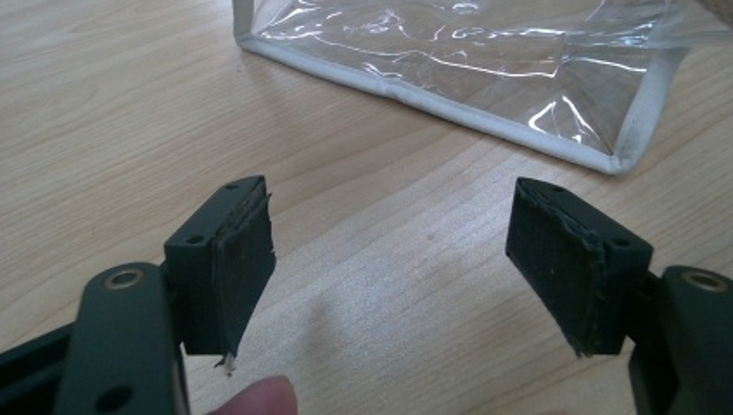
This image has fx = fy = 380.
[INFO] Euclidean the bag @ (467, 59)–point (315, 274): 13.6 cm
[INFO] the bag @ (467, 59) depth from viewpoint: 19.6 cm
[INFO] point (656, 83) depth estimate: 16.0 cm
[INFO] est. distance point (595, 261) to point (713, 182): 13.3 cm
